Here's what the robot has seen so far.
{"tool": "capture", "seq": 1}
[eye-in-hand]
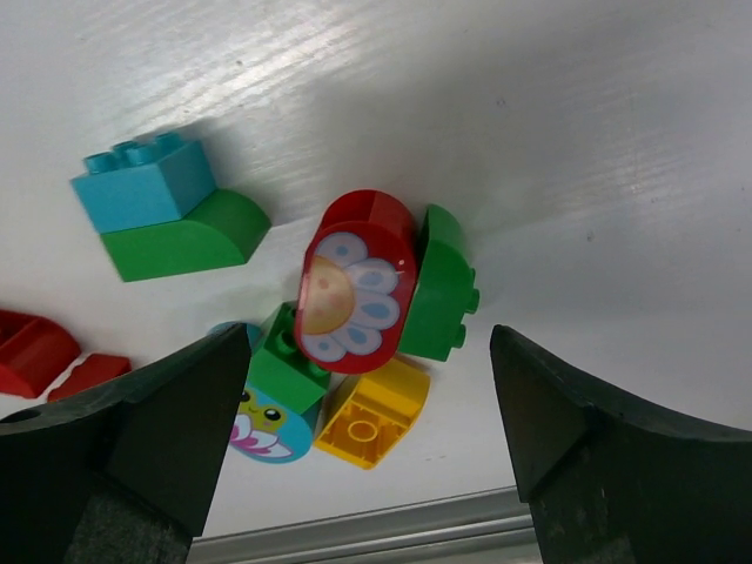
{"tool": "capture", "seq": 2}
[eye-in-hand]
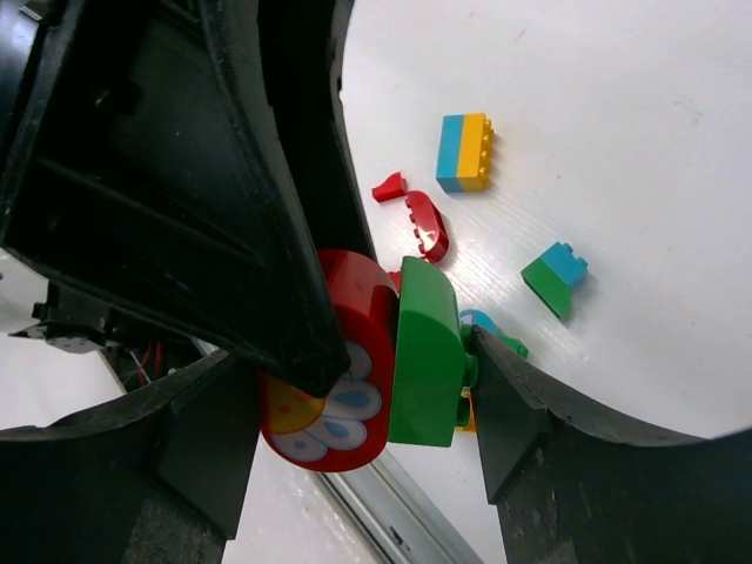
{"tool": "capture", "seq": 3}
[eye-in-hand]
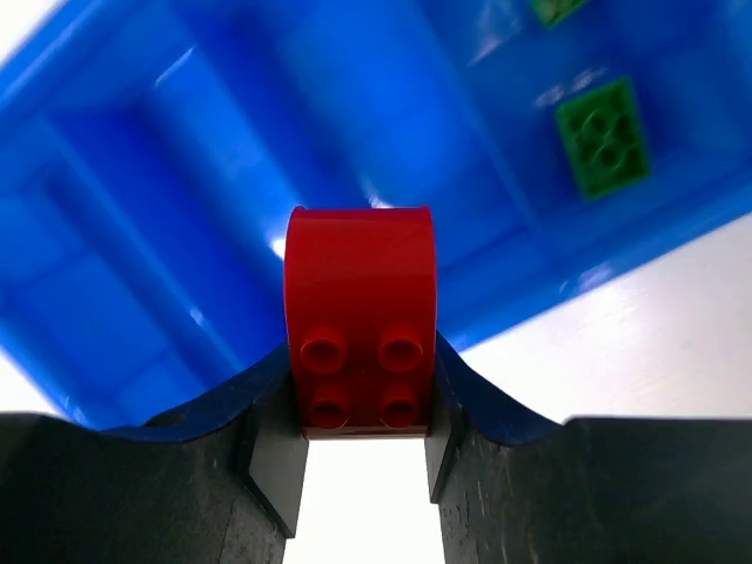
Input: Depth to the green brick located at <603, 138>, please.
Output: It's about 21.2 centimeters away.
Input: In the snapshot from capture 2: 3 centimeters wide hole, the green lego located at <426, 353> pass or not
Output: Yes.
